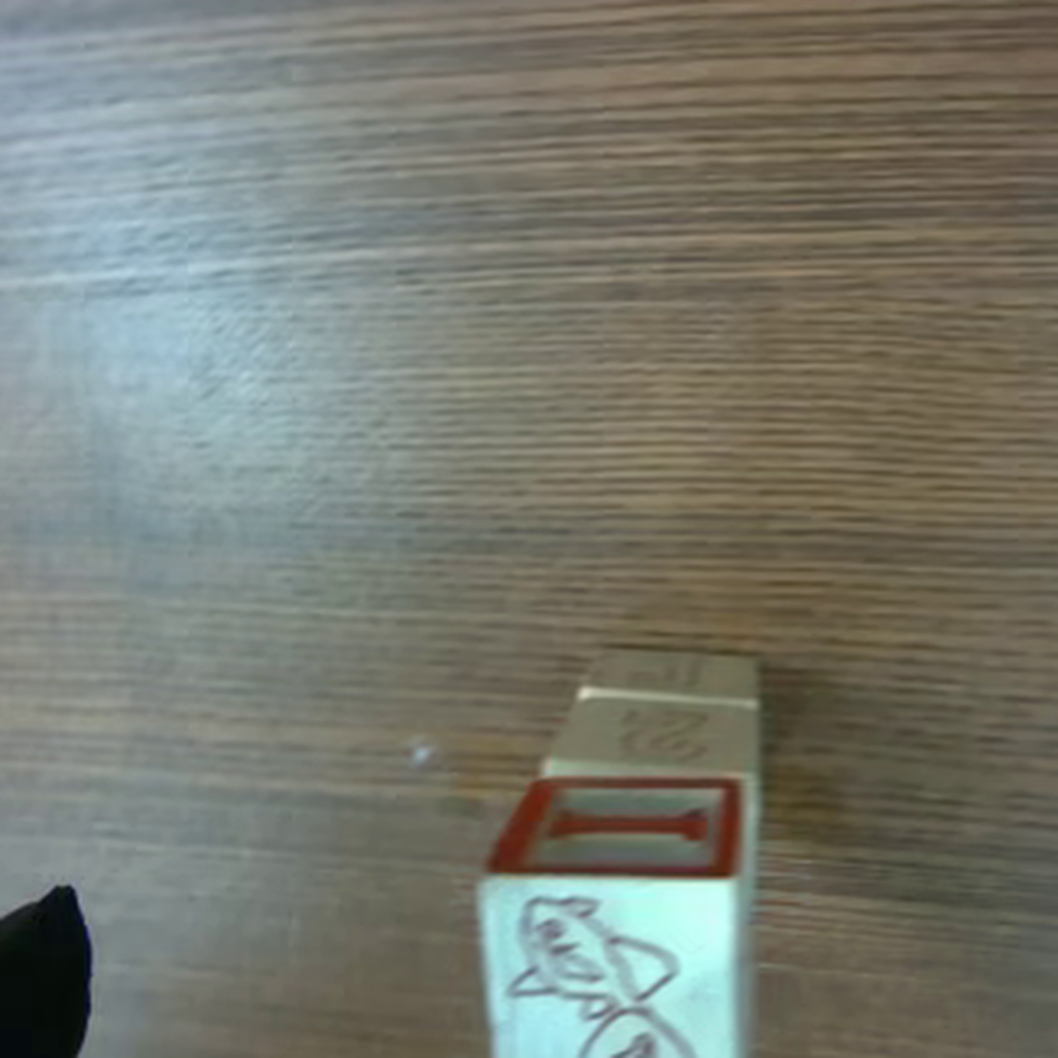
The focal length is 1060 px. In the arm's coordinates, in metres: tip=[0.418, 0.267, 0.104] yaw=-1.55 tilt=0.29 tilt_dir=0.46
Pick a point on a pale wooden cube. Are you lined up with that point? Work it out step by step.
Pale wooden cube: pixel (615, 887)
Going straight down, the gripper lands at: (629, 809)
Error right in the picture ≈ -0.001 m
Error up in the picture ≈ -0.005 m
Picture right, in the arm's axes = (cos(yaw), sin(yaw)) = (cos(-1.55), sin(-1.55)) = (0.021, -1.000)
Picture up, in the arm's axes = (-sin(yaw), cos(yaw)) = (1.000, 0.021)
Move = error right × picture right + error up × picture up = -0.001 × (0.021, -1.000) + (-0.005) × (1.000, 0.021) = (-0.005, 0.001) m
Goal = tip + move = (0.418, 0.267) + (-0.005, 0.001) = (0.413, 0.268) m
Length of the move = √((-0.005)² + 0.001²) = 0.005 m
Lined up (within 0.02 m)? 0.005 < 0.02, so yes
